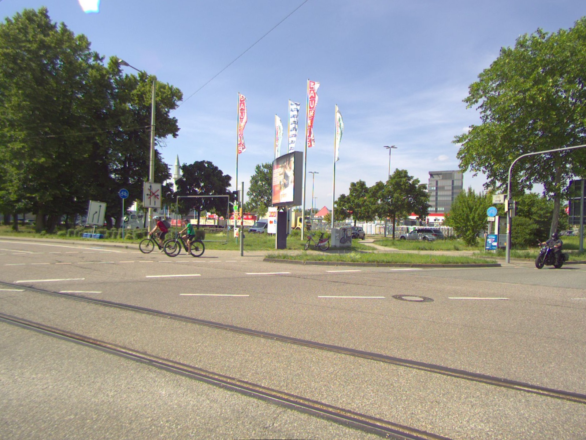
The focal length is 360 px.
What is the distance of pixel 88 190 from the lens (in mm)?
38187

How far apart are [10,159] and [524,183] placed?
4607cm

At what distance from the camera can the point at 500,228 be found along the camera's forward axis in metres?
23.3

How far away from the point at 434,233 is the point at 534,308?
32.3 metres

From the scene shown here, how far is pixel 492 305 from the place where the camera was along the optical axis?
289 inches

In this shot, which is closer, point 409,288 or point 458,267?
point 409,288

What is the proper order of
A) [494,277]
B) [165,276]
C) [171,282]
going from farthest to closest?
1. [494,277]
2. [165,276]
3. [171,282]

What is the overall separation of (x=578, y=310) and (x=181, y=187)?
4235 centimetres

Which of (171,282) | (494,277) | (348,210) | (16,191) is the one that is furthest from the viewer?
(348,210)

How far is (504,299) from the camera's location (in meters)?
7.93

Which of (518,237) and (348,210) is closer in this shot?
(518,237)

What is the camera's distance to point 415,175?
3790cm

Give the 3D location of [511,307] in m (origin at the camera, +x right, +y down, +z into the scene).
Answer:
(4.15, 1.61, 7.05)

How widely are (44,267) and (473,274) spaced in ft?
45.1

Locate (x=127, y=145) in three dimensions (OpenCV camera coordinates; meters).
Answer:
(-17.61, -7.57, 37.53)

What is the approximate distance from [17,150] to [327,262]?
109 ft

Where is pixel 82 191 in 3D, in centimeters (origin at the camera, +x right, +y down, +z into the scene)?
(-2281, -293, 3805)

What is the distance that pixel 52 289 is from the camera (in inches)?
297

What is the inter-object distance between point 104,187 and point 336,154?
25.6 m

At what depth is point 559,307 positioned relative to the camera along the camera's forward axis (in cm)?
731

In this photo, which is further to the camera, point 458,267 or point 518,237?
point 518,237

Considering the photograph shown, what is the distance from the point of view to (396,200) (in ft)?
115

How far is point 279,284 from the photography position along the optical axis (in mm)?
8977
